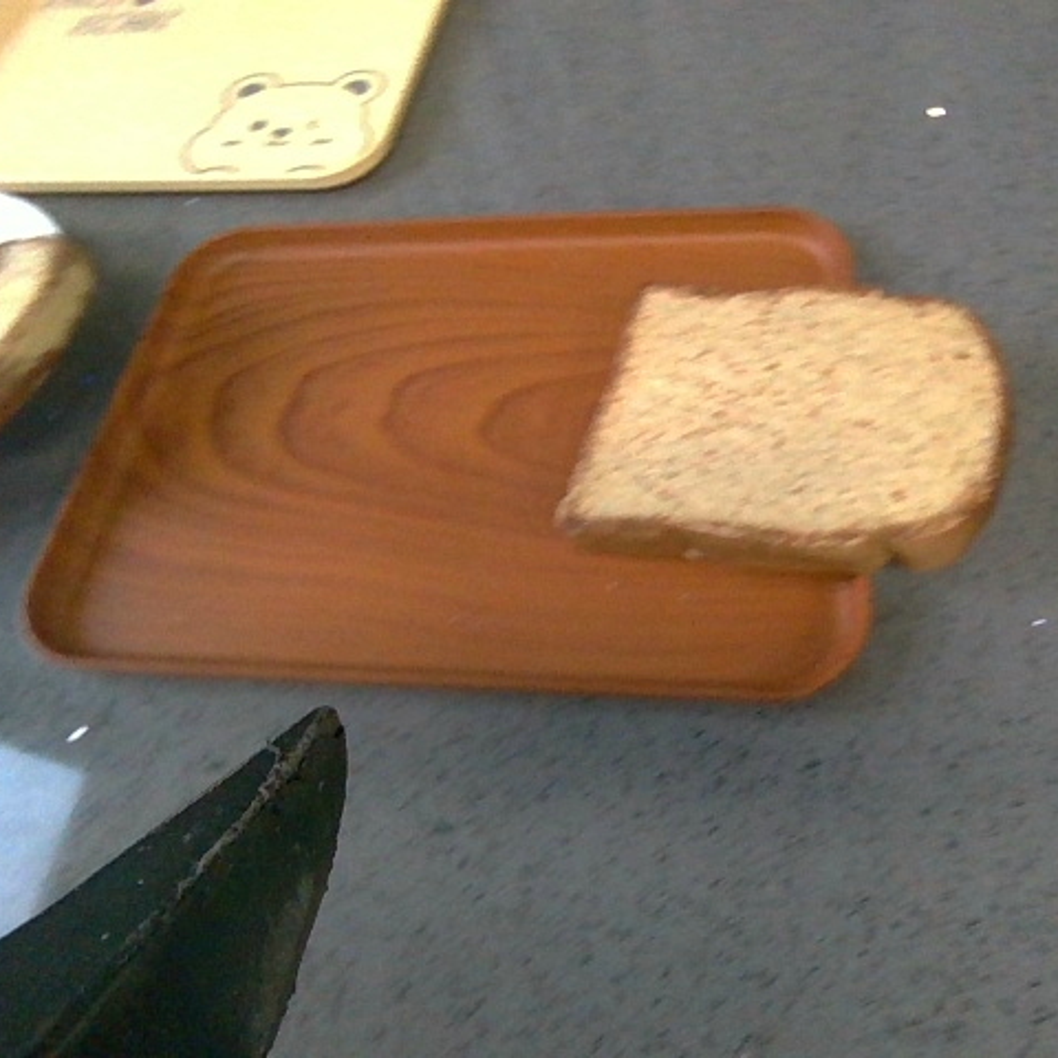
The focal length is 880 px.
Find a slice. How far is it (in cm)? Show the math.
Pixel: (801, 428)
Edge pixels: (600, 407), (1006, 446)
Apparent size = √((1006 − 600)² + (446 − 407)²) = 408 px
Actual size ≈ 14.3 cm
Distance from the camera = focal length × actual size / apparent size = 880 × 14.3 / 408 = 30.8 cm
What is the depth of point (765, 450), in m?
0.305
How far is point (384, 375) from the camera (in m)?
0.370
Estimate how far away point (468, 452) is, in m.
0.345
